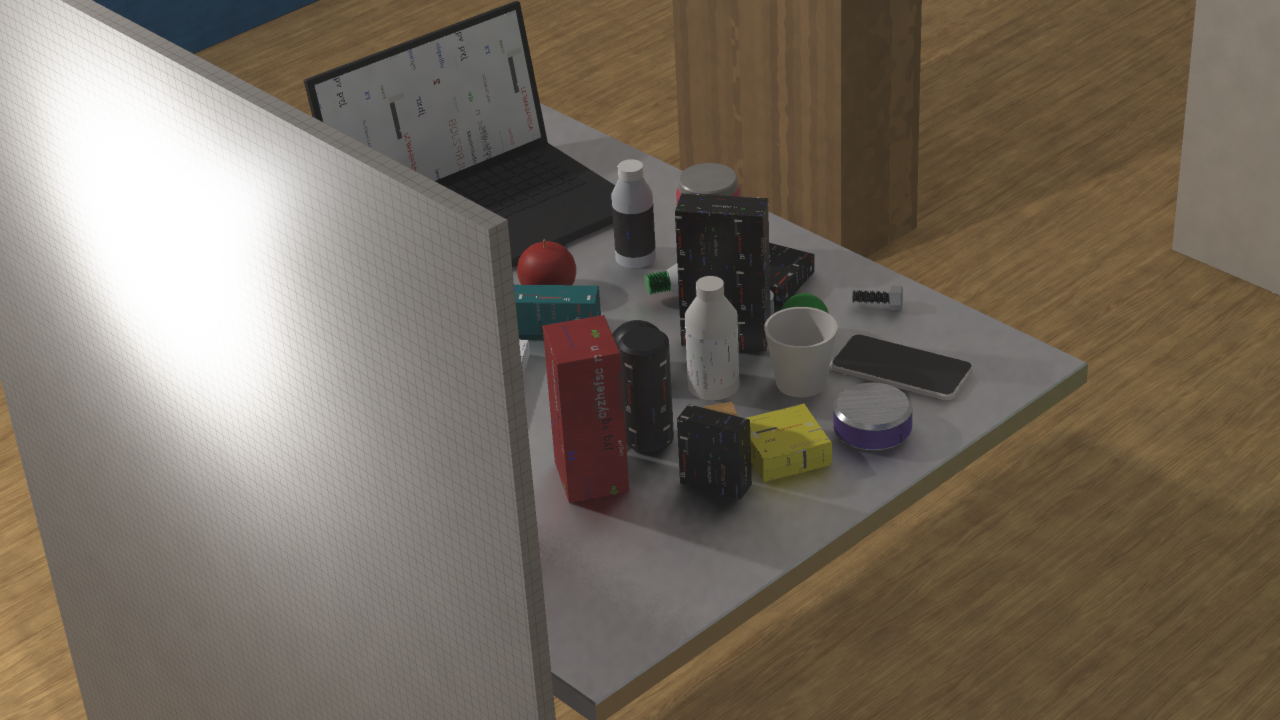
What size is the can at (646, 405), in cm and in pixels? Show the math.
Physical size ≈ 14.0 cm
Edge pixels: (643, 327), (649, 452)
Size in the image = √((649 - 643)² + (452 - 327)²) = 125 px
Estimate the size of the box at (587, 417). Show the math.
Physical size ≈ 19.3 cm
Edge pixels: (579, 319), (595, 497)
Size in the image = √((595 - 579)² + (497 - 319)²) = 179 px
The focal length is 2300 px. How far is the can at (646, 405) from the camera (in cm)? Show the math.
Depth = focal length × physical size / size in the image = 2300 × 14.0 / 125 = 257.6 cm
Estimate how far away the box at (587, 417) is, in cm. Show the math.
Depth = focal length × physical size / size in the image = 2300 × 19.3 / 179 = 248.0 cm
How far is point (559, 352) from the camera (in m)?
2.335
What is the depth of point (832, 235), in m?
4.111
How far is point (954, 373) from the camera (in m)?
2.563
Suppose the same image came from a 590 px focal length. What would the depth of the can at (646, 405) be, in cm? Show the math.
Depth = focal length × physical size / size in the image = 590 × 14.0 / 125 = 66.1 cm
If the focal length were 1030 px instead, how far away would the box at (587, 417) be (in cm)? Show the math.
Depth = focal length × physical size / size in the image = 1030 × 19.3 / 179 = 111.1 cm
